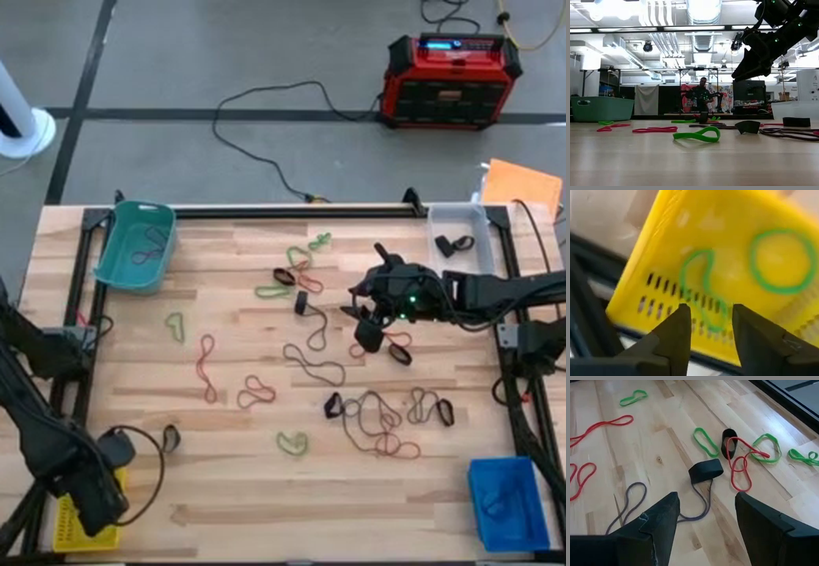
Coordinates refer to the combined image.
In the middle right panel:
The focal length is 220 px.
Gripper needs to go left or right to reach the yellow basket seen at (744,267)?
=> right
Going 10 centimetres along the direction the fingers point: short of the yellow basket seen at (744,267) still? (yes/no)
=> no
